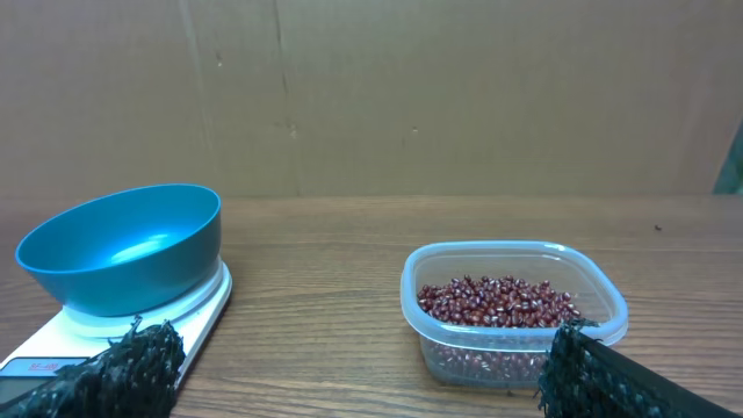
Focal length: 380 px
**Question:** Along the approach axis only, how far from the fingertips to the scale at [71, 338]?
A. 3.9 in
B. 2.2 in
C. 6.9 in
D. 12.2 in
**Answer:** C. 6.9 in

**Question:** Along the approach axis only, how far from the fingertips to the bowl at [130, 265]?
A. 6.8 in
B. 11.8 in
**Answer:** A. 6.8 in

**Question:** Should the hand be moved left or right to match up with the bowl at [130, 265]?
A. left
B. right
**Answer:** A. left

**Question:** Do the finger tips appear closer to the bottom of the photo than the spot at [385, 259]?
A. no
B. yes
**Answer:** B. yes

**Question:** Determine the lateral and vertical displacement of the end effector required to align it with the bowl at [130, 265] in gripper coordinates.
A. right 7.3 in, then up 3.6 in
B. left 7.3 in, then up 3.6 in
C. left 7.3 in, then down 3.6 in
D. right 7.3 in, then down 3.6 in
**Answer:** C. left 7.3 in, then down 3.6 in

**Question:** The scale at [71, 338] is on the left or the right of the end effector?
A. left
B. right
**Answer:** A. left

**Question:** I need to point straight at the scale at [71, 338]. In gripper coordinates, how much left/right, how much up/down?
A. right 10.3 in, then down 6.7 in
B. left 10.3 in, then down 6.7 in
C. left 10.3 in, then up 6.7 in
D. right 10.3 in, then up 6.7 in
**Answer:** B. left 10.3 in, then down 6.7 in

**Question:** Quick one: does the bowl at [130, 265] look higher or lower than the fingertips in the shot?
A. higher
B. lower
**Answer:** A. higher

